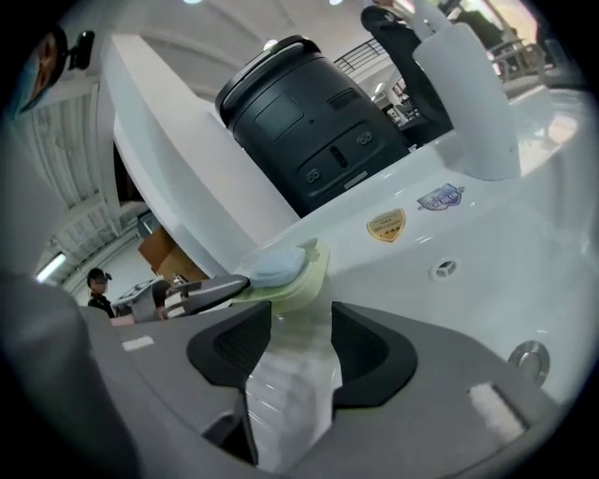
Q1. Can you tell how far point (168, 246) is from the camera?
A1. I'd say 1008 millimetres.

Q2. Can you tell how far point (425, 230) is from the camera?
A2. I'd say 89 millimetres.

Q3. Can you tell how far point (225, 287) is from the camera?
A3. I'd say 141 millimetres.

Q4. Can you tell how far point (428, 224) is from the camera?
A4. I'd say 90 millimetres.

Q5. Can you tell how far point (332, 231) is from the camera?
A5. I'd say 180 millimetres.

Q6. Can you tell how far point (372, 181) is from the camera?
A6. I'd say 157 millimetres.

